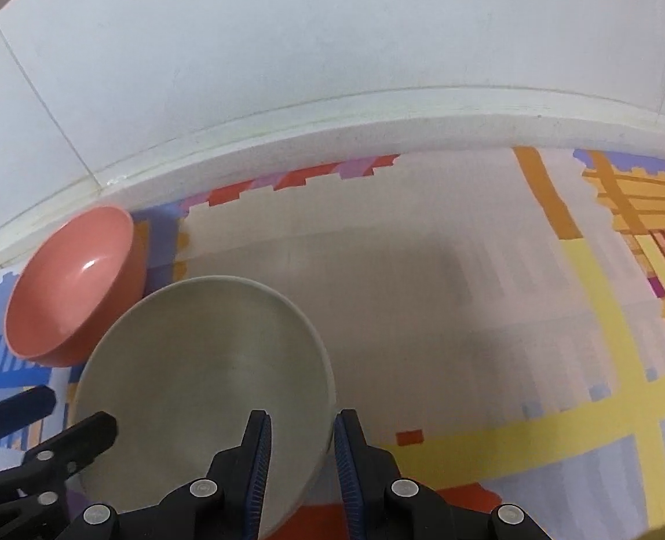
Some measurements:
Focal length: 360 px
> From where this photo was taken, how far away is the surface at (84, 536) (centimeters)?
Its depth is about 4.4 centimeters.
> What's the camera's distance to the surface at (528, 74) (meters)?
It's 0.231 meters away.
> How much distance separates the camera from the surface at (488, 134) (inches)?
10.2 inches.
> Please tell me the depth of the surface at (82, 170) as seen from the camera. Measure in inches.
The surface at (82, 170) sits about 9.7 inches away.
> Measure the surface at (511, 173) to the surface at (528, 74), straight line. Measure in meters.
~0.092 meters
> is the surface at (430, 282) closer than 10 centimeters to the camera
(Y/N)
N
